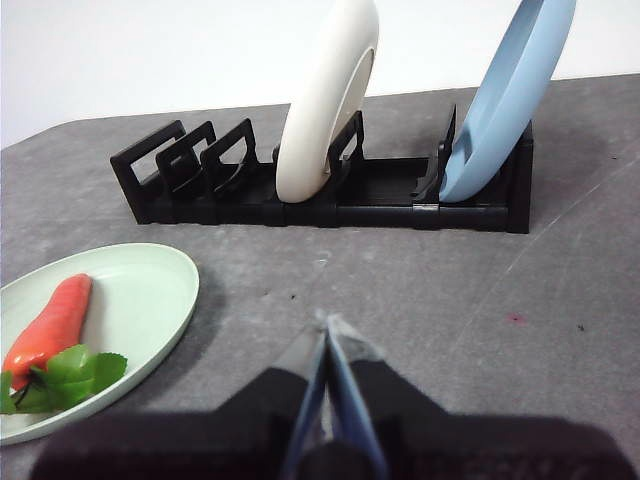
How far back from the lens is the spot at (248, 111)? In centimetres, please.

The camera is 81.9 centimetres from the spot at (248, 111).

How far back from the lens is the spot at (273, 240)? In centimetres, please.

The camera is 42.5 centimetres from the spot at (273, 240).

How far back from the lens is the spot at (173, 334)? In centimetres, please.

The camera is 29.6 centimetres from the spot at (173, 334).

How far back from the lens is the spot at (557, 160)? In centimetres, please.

The camera is 46.0 centimetres from the spot at (557, 160).

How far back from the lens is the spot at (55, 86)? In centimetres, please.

The camera is 93.3 centimetres from the spot at (55, 86).

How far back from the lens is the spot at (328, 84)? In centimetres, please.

The camera is 33.6 centimetres from the spot at (328, 84).

